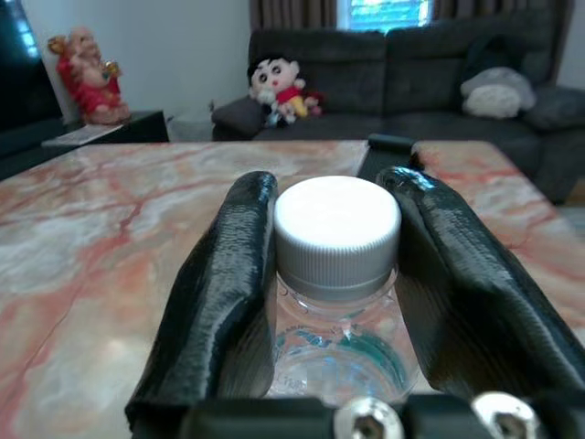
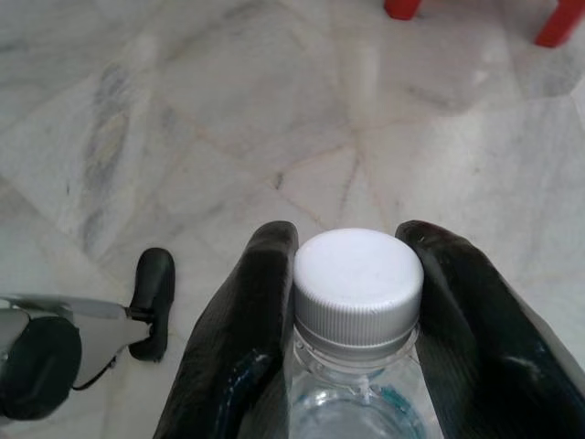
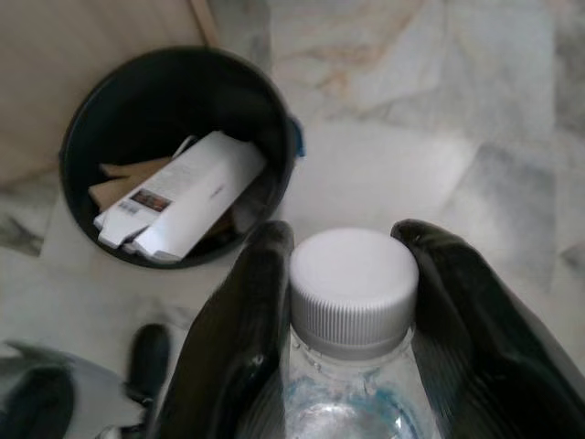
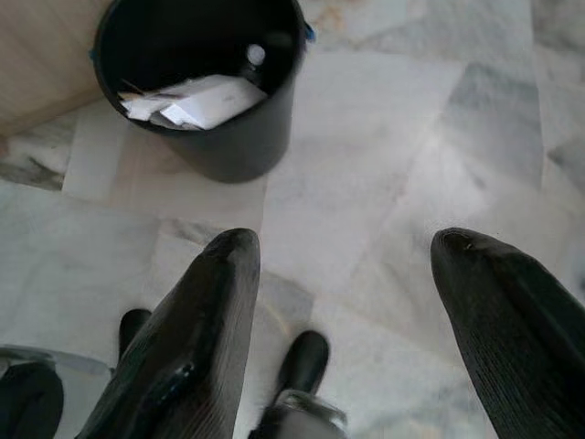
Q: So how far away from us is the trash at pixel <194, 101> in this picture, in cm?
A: ~55.2 cm.
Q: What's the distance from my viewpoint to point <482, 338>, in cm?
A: ~7.5 cm.
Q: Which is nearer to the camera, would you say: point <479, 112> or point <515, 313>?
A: Point <515, 313>.
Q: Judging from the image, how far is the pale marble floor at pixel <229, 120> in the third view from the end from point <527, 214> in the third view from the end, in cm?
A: ~59.8 cm.
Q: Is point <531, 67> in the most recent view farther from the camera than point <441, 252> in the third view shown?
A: Yes.
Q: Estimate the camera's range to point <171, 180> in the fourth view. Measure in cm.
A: ~77.7 cm.
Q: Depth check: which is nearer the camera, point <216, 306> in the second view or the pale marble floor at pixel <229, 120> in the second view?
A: Point <216, 306> in the second view.
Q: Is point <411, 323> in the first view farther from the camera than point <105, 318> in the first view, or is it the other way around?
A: Point <105, 318> in the first view.
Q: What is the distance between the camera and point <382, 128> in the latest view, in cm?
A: ~77.4 cm.
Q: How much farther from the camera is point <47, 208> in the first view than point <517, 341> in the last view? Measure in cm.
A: 49.3 cm.
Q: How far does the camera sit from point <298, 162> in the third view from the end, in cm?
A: ~71.7 cm.
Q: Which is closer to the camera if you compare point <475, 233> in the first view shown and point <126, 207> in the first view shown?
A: Point <475, 233> in the first view shown.
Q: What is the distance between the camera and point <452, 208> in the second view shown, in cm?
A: ~69.0 cm.
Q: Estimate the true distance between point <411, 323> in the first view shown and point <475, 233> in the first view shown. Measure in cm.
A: ~2.5 cm.
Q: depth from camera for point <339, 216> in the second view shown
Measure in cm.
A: ~69.6 cm.
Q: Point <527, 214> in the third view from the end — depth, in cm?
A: ~68.3 cm.
